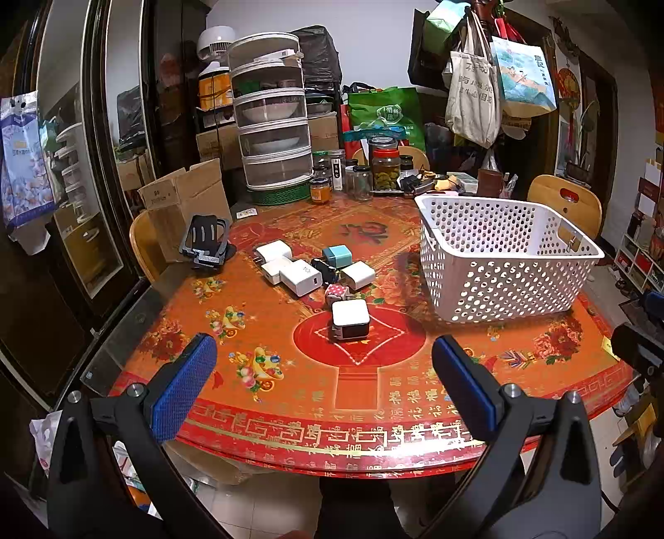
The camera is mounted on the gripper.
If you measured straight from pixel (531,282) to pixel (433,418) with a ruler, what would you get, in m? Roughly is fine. 0.21 m
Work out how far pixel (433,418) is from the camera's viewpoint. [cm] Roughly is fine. 22 cm
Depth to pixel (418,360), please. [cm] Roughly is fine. 29 cm
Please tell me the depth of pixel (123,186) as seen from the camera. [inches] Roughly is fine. 53 in
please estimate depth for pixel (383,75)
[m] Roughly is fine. 1.28 m
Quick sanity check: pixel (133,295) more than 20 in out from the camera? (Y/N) Y
